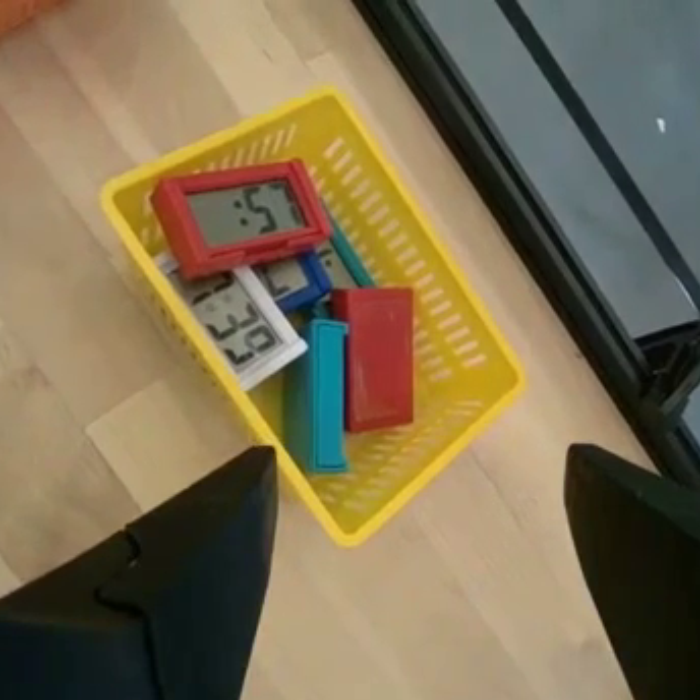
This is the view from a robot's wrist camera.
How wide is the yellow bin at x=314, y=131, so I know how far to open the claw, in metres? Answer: 0.152 metres.
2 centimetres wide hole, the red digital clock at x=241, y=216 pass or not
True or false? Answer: False.
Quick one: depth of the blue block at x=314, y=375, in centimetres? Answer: 26.6 centimetres.
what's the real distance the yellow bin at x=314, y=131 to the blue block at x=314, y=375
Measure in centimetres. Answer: 10.5 centimetres.
